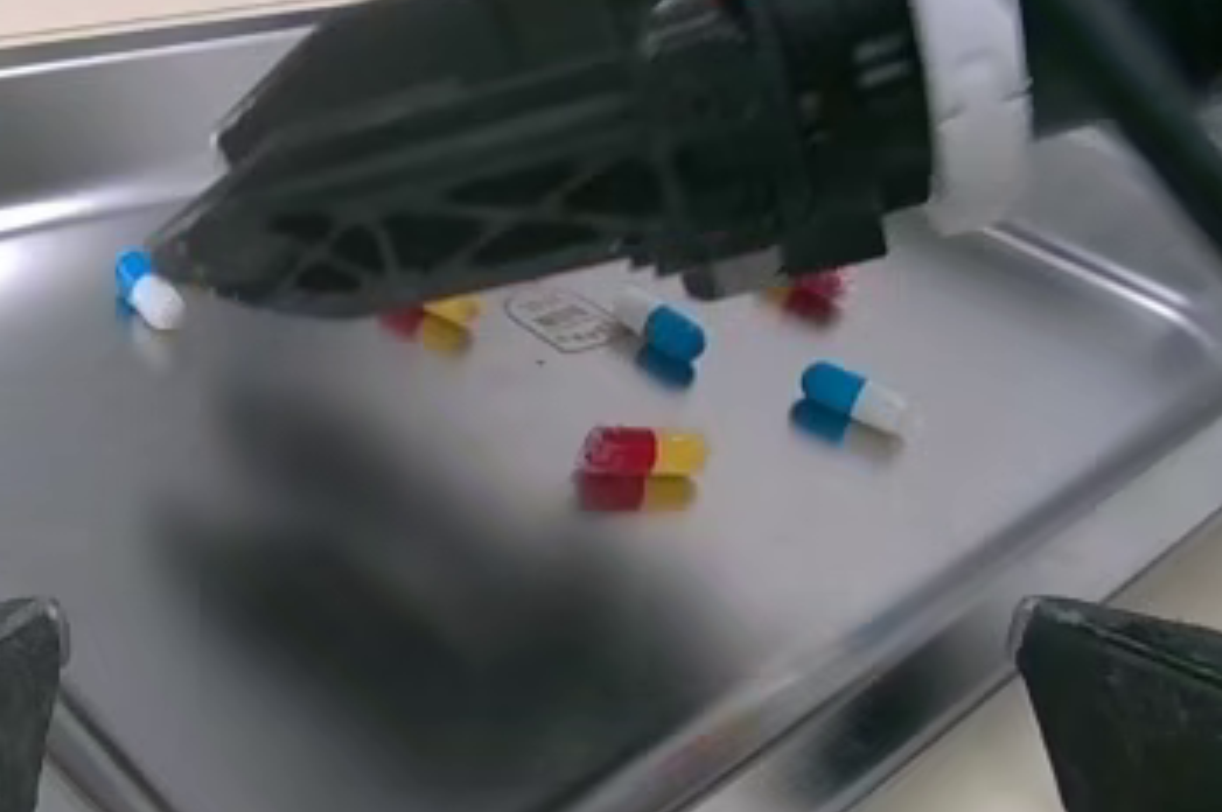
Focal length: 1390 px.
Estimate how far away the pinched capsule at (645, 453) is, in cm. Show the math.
Real span ≈ 2.0 cm
Opposite edges: (582, 453), (709, 453)
Apparent span = 709 − 582 = 127 px
Distance from the camera = focal length × real span ÷ apparent span = 1390 × 2.0 ÷ 127 = 21.9 cm
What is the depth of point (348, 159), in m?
0.171
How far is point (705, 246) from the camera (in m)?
0.170
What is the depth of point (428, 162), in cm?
16.7
